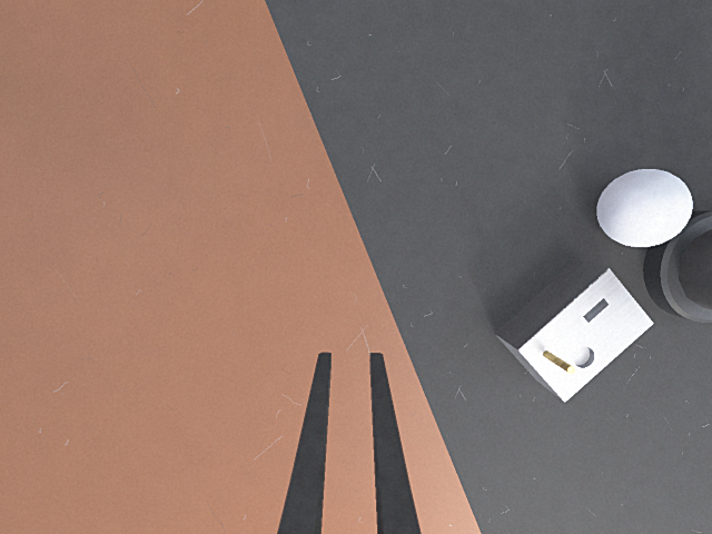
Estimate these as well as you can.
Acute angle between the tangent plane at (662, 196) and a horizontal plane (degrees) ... 23°
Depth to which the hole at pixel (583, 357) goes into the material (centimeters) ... 0.5 cm
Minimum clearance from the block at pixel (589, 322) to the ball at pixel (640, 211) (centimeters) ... 2.4 cm
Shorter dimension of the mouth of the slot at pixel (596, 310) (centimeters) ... 0.7 cm
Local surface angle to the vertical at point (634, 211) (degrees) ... 41°
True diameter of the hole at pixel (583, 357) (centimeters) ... 1.7 cm
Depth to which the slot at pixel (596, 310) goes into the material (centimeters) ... 0.5 cm
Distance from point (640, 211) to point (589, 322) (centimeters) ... 8.3 cm
